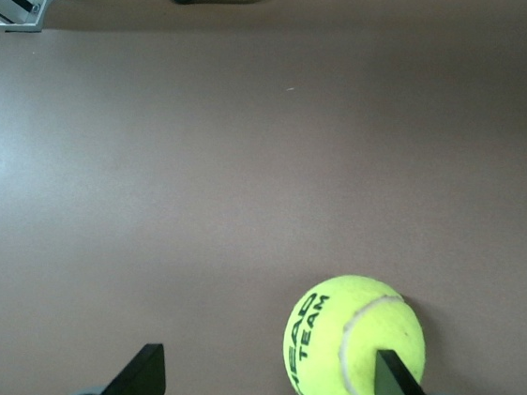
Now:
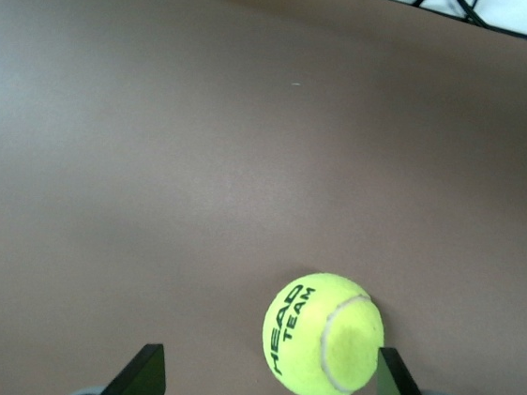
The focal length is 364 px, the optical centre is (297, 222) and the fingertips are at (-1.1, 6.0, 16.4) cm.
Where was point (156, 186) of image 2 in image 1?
[171, 219]
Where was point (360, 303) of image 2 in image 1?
[384, 305]
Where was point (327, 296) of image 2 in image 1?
[343, 303]
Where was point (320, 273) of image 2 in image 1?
[338, 277]
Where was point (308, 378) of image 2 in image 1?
out of view
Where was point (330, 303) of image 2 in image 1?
[346, 310]
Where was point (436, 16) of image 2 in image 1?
out of view
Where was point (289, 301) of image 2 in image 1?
[302, 314]
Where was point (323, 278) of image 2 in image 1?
[340, 282]
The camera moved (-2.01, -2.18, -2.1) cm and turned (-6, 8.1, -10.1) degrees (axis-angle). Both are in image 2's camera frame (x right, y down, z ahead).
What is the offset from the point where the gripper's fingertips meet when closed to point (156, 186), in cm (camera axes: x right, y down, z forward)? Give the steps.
Match in image 1: (171, 219)
Lens distortion: small
Without the rotation = (171, 219) rotated by (6, -8.1, 10.1) degrees = (115, 151)
Disparity in x = 115 - 156 = -41 px
Pixels from centre = 115 - 297 = -182 px
Depth = (focal length * move right - pixels from centre * move ahead) / disparity = (364 * (-2.01) - (-182) * (-2.1)) / (-41) = (-731.64 - 382.2) / (-41) = -1113.84 / (-41) = 27.2 cm
Right of the camera ~ -10.6 cm
Down from the camera ~ -2.8 cm
Offset = (right, down, depth) - fingertips = (-10.6, -2.8, 27.2) - (-1.1, 6.0, 16.4) = (-9.5, -8.8, 10.8) cm
Between the fingers? no
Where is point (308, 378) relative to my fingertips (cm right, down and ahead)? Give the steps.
Match in image 1: out of view, so can't triangulate
Depth by eye ~ 18.5 cm
Right of the camera = (x - centre x) * depth / focal length = (308 - 297) * 18.5 / 364 = 0.6 cm
Down from the camera = (y - centre y) * depth / focal length = (378 - 222) * 18.5 / 364 = 7.9 cm
Offset = (right, down, depth) - fingertips = (0.6, 7.9, 18.5) - (-1.1, 6.0, 16.4) = (1.7, 1.9, 2.1) cm
Between the fingers? no
